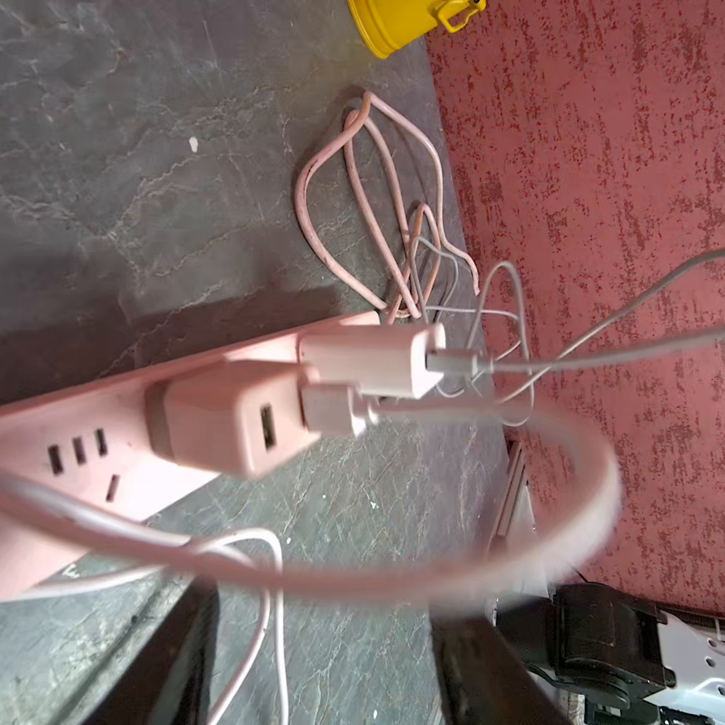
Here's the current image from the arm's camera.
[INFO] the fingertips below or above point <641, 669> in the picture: Above
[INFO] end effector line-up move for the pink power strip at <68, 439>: Left 7.3 cm, up 1.6 cm
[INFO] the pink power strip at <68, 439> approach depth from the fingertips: 3.3 cm
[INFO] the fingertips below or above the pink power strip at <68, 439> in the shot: Below
